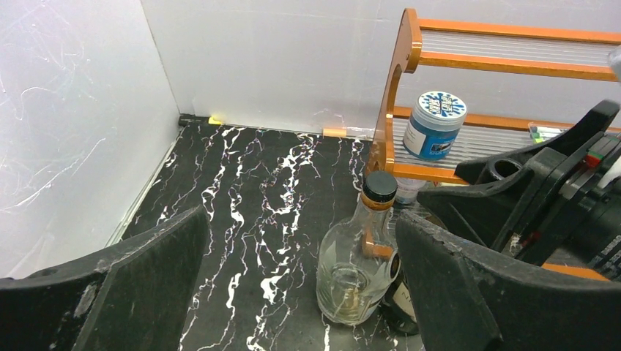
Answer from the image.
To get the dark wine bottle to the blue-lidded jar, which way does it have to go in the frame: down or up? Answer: up
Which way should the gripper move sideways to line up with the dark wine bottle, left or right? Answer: right
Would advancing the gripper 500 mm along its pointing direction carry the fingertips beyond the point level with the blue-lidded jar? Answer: yes
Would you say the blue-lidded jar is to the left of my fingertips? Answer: no
